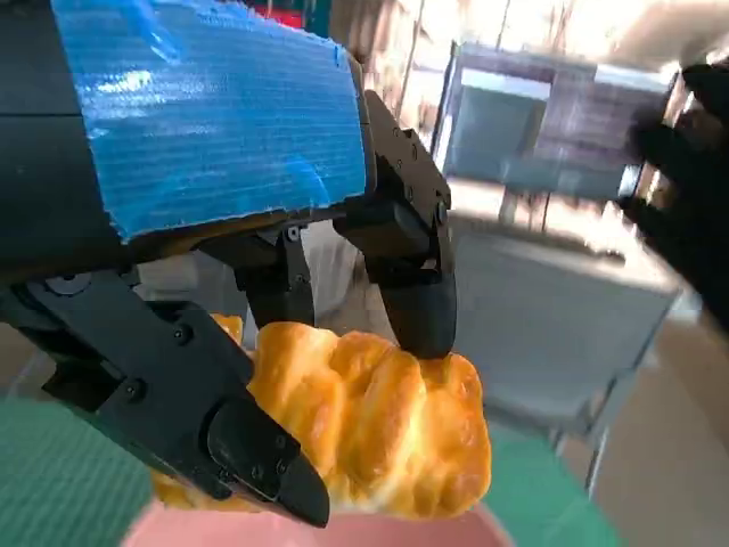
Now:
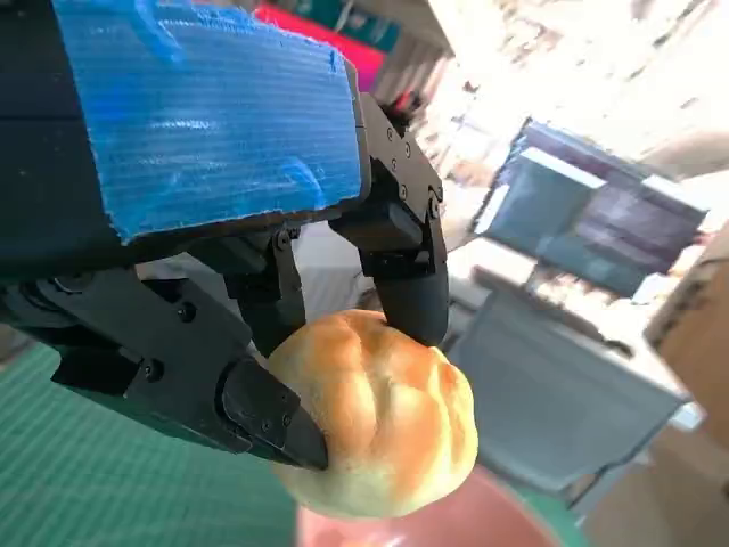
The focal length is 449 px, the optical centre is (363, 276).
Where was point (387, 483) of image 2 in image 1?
out of view
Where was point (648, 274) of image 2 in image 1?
[622, 171]
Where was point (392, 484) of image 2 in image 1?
out of view
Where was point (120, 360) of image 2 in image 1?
on the gripper
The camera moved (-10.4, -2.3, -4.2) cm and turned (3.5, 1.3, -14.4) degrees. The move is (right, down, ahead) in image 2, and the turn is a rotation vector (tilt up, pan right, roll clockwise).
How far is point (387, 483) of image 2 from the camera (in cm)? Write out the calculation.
Same point in image 1: out of view, so can't triangulate
Estimated depth ≈ 11.8 cm
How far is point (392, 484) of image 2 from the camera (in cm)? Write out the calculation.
Same point in image 1: out of view, so can't triangulate
Estimated depth ≈ 11.8 cm
